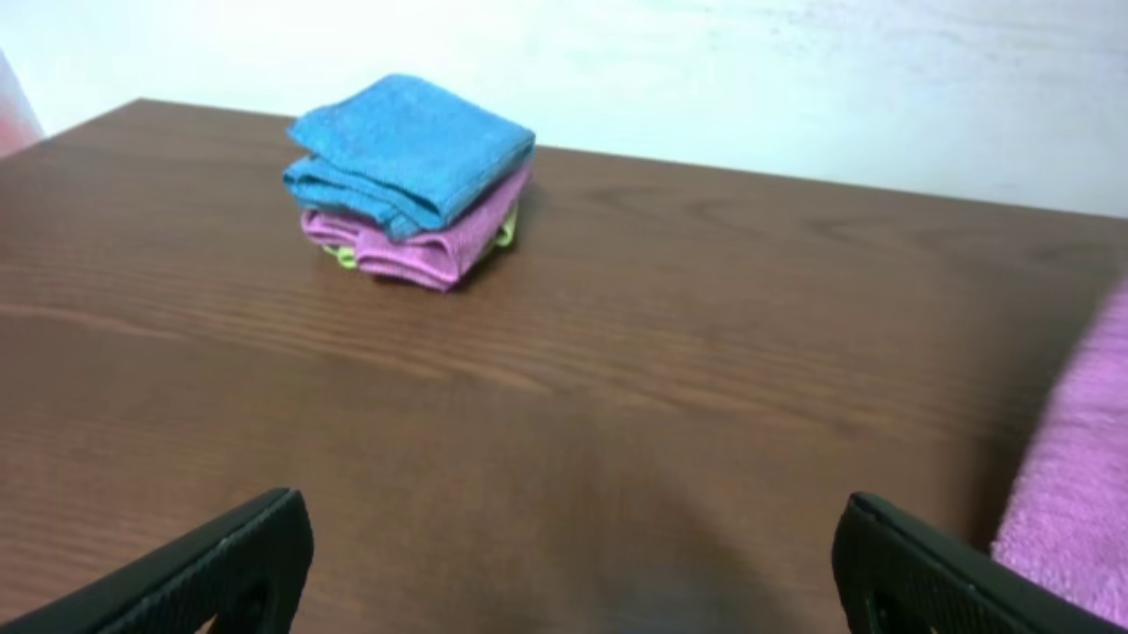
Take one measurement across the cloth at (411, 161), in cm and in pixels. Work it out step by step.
Real size ~ 12.8 cm
Edge pixels: (300, 120), (485, 189)
Size in the image = sqrt((485 - 300)**2 + (189 - 120)**2) = 197 px
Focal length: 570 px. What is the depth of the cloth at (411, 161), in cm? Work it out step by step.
Distance = focal length * real size / size in the image = 570 * 12.8 / 197 = 37.0 cm
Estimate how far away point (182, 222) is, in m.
0.44
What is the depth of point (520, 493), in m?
0.28
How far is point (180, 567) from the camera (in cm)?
6.6
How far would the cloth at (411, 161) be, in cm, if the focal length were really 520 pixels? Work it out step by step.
Distance = focal length * real size / size in the image = 520 * 12.8 / 197 = 33.8 cm
